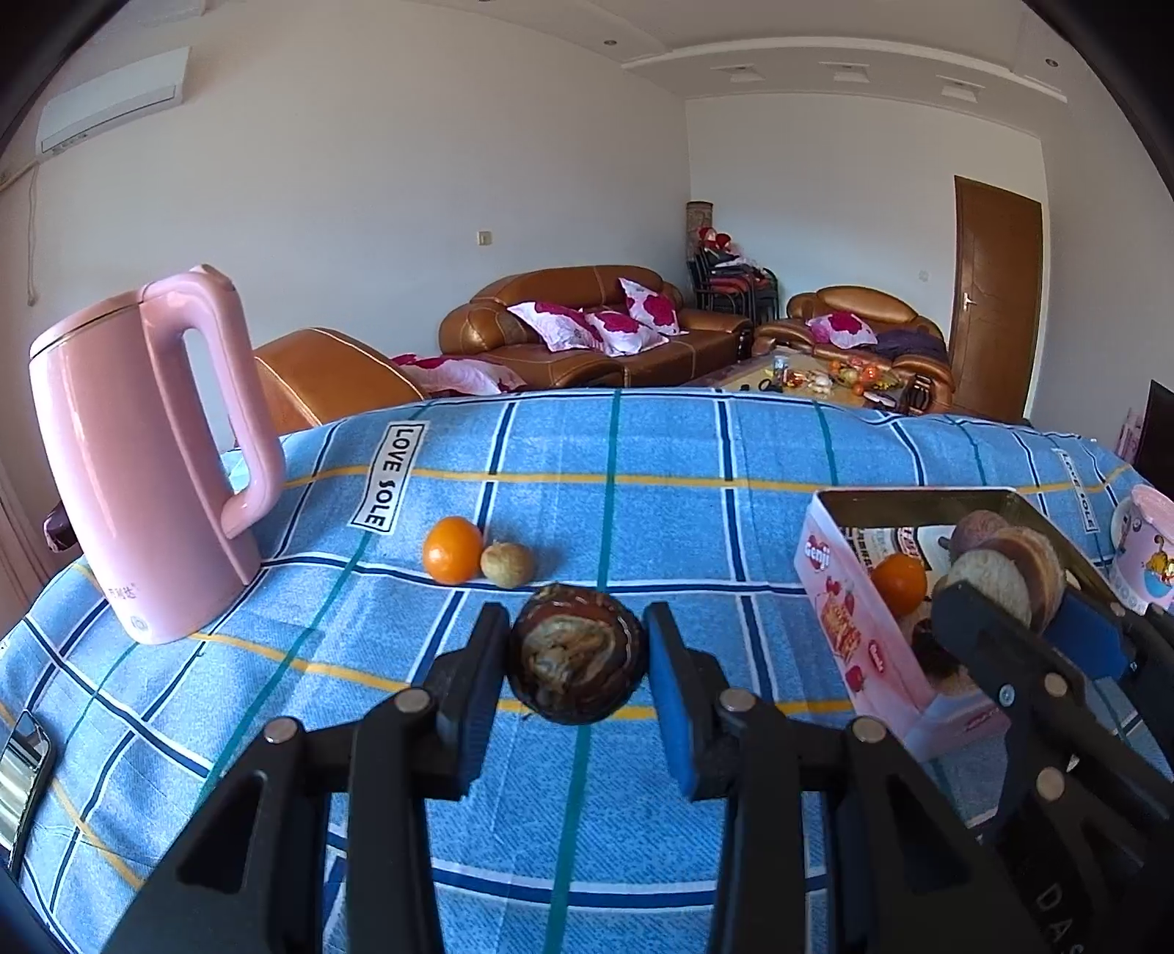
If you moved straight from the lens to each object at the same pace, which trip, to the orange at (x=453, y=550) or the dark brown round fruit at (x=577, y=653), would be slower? The orange
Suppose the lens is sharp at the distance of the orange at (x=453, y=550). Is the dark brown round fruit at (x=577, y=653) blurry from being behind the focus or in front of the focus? In front of the focus
